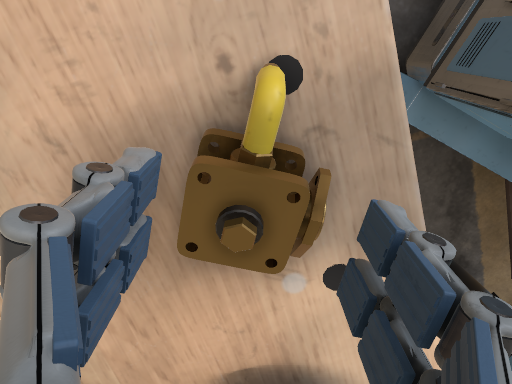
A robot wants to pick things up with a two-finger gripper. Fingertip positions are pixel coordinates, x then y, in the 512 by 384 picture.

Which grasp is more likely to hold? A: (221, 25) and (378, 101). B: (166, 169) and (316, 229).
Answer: B

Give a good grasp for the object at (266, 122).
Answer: [[171, 150], [328, 185]]

